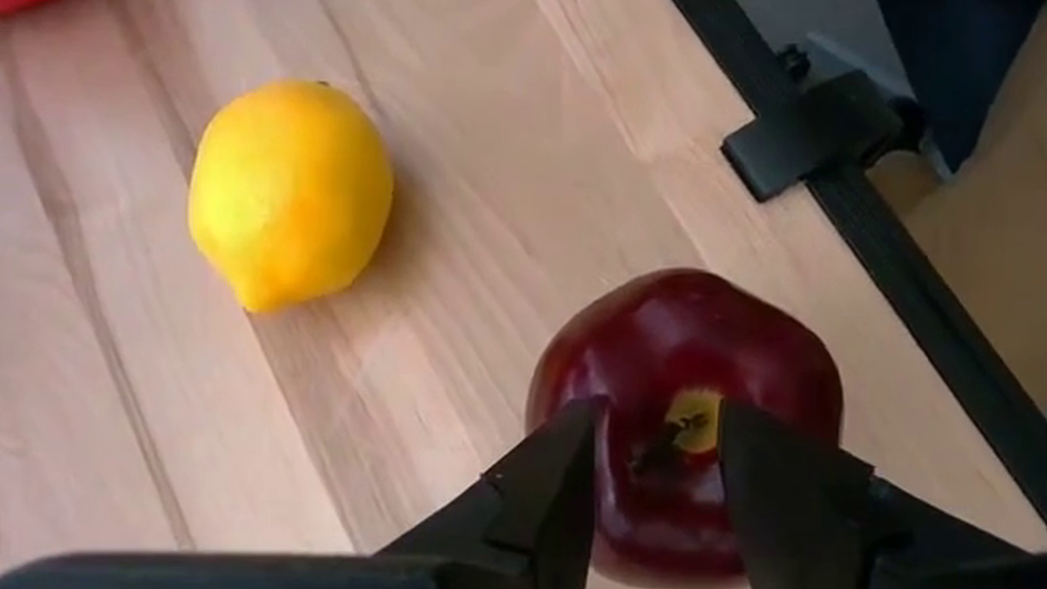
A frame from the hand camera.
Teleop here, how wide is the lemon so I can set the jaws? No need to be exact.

2 inches

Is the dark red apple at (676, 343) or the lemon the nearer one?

the dark red apple

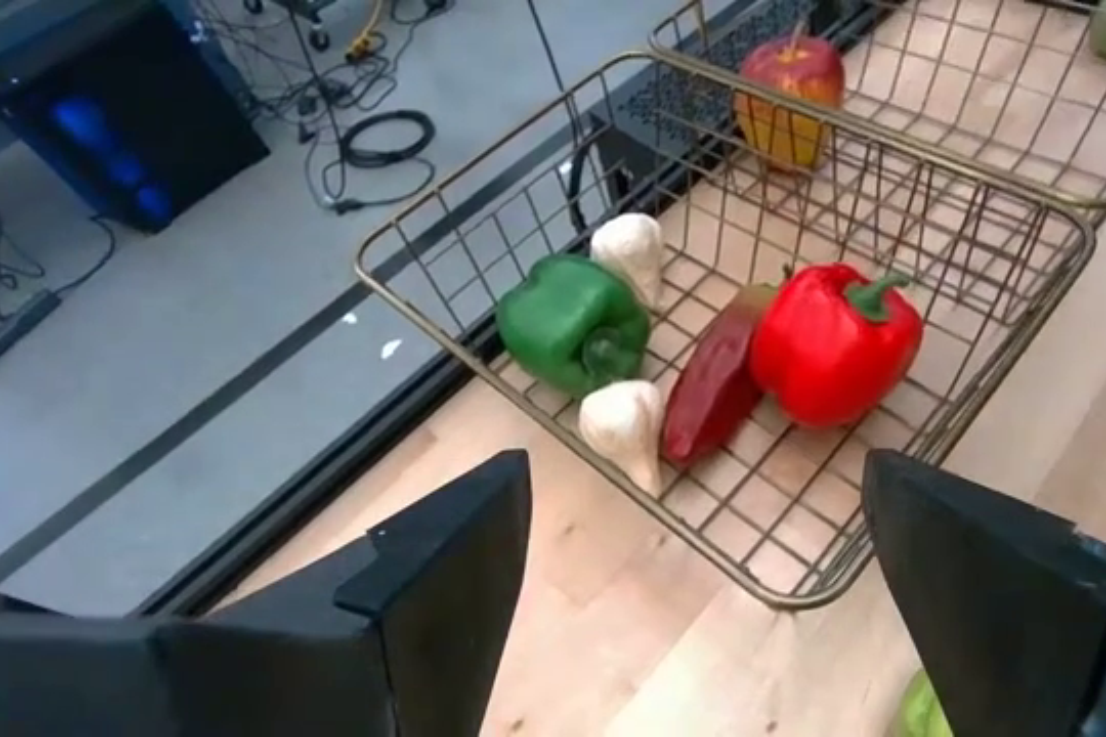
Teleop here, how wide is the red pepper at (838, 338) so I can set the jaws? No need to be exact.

3 inches

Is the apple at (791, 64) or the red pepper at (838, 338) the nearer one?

the red pepper

